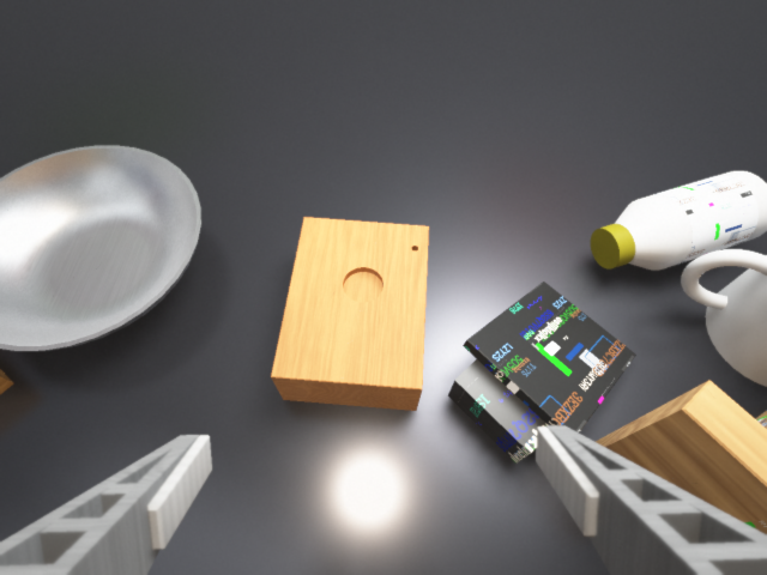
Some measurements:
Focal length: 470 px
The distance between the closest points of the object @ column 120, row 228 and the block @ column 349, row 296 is 6.8 cm.
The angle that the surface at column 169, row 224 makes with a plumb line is 56 degrees.
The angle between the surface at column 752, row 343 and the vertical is 0 degrees.
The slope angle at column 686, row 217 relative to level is 17 degrees.
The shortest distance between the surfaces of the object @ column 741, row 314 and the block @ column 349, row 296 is 16.9 cm.
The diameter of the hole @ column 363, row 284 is 2.6 cm.
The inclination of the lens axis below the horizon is 60 degrees.
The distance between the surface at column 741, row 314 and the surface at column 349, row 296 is 25.2 cm.
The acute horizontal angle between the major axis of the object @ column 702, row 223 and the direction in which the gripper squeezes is 18 degrees.
